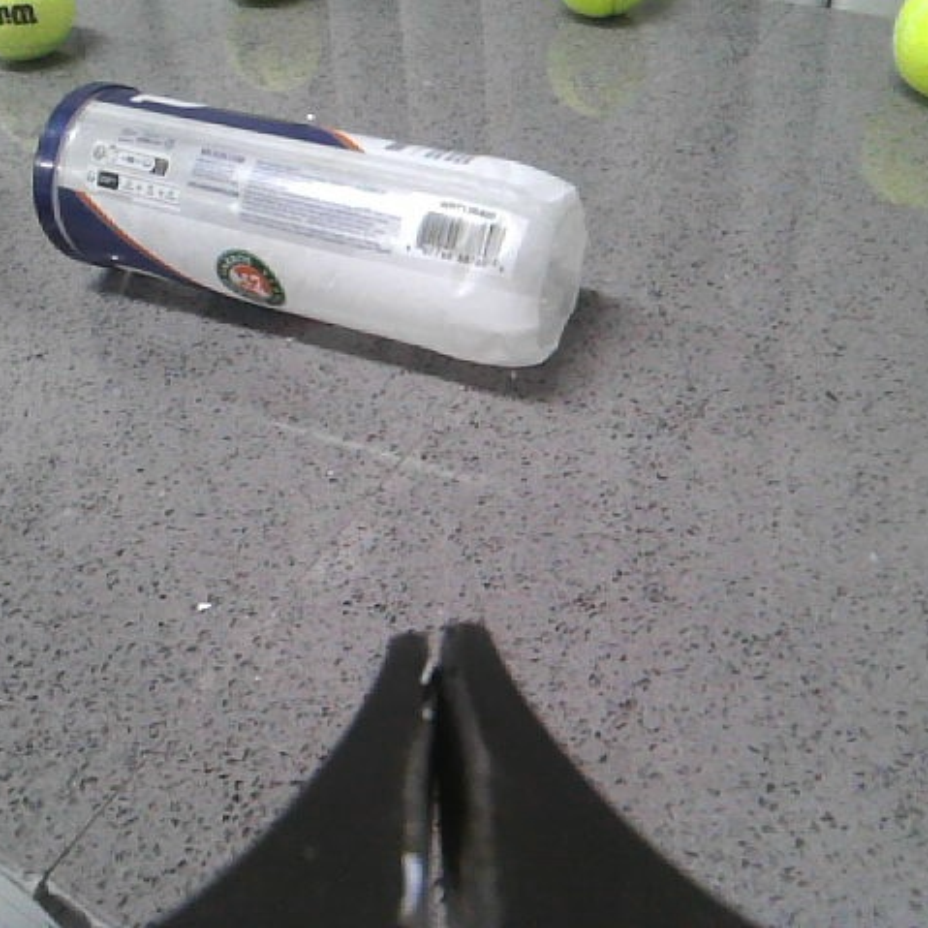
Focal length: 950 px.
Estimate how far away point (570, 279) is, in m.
0.360
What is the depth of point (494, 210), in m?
0.327
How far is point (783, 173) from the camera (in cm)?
46.2
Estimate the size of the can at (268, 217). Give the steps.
Actual span: about 22.0 cm
Edges: (34, 172), (580, 277)
Apparent span = sqrt((580 - 34)^2 + (277 - 172)^2) = 556 px
